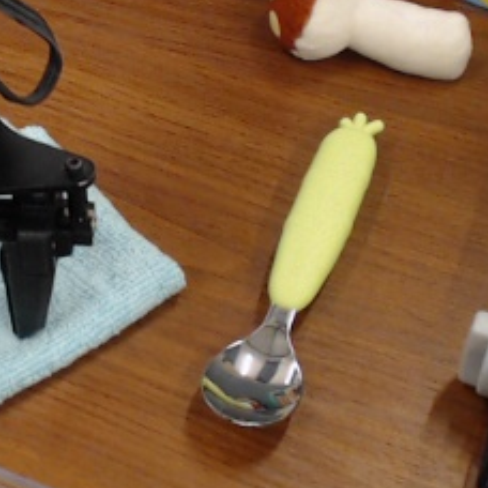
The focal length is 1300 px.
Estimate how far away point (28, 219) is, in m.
0.392
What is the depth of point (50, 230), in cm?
38.9
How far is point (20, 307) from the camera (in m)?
0.412
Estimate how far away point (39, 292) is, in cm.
40.5
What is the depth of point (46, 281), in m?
0.401
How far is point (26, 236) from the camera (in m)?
0.389
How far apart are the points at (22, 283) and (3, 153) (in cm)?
4.2
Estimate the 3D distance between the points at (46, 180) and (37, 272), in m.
0.032
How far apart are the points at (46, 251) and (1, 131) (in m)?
0.040
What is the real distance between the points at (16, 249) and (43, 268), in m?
0.011
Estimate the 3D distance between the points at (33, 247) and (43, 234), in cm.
0.5
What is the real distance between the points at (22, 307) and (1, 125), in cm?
5.8
